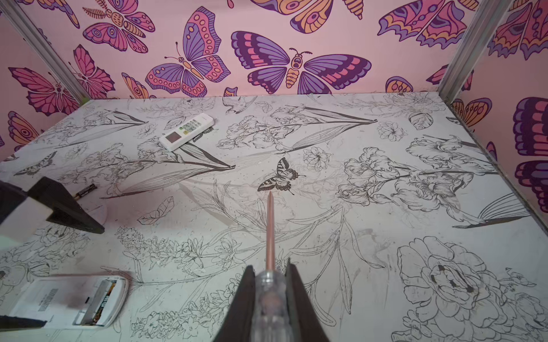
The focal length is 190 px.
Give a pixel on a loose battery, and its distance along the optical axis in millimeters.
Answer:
[86,190], 398 millimeters

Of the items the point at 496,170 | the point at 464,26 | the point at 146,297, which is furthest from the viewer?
the point at 464,26

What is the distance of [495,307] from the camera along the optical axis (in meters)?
0.21

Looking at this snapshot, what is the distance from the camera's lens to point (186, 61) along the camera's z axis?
0.59 metres

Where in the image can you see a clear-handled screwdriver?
(270, 231)

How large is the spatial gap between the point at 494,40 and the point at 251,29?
536 mm

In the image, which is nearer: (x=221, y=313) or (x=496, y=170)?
(x=221, y=313)

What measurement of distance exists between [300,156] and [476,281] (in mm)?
289

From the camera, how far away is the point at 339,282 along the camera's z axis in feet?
0.80

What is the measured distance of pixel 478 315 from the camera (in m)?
0.21

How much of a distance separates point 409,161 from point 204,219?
1.252ft

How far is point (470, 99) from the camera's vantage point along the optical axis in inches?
18.02

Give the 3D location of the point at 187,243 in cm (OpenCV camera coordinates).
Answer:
(-12.7, 11.3, 30.1)

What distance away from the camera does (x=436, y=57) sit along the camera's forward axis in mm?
478

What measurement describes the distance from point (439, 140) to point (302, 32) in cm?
38.8

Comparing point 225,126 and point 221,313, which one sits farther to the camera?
point 225,126

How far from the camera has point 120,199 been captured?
1.232 ft

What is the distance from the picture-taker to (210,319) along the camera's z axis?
0.23 m

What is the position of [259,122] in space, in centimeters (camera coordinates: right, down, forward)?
(-2.5, -10.5, 49.3)
